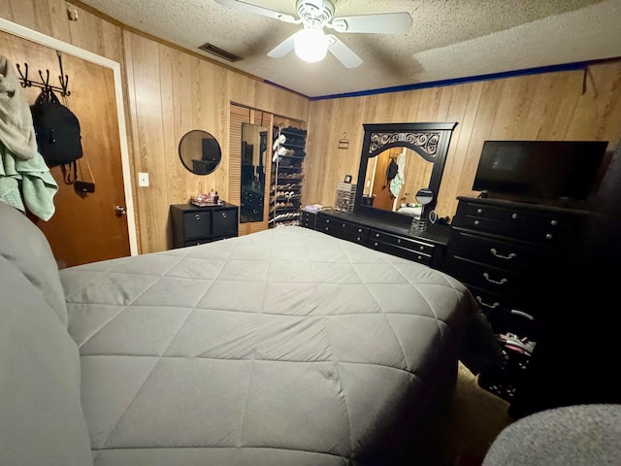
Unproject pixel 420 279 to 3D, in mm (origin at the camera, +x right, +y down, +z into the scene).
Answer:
(679, 284, 1436)

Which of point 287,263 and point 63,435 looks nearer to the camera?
point 63,435

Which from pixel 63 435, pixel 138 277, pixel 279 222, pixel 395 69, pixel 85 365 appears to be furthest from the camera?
pixel 279 222

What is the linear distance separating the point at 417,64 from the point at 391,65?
0.84 feet

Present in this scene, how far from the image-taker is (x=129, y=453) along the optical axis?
51cm

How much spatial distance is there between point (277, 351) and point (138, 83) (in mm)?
2856

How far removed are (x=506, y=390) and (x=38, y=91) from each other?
3942 millimetres

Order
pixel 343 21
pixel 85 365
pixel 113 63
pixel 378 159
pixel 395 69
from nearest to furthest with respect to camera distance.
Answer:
pixel 85 365
pixel 343 21
pixel 113 63
pixel 395 69
pixel 378 159

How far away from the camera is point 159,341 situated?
0.81 m

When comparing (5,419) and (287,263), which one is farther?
(287,263)

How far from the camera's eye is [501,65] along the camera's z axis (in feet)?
7.25

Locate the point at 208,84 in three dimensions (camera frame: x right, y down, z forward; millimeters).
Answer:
(-1204, -1741, 2740)

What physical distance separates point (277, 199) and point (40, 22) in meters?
2.80

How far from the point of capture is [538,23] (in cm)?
160

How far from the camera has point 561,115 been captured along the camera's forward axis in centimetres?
213

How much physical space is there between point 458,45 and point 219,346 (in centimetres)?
276

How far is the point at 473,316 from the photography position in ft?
4.61

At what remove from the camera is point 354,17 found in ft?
4.42

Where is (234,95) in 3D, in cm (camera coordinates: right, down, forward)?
(-98, -176, 298)

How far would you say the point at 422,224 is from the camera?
287cm

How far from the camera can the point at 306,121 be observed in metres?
3.96

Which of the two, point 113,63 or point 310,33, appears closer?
point 310,33

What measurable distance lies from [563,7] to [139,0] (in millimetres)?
2852
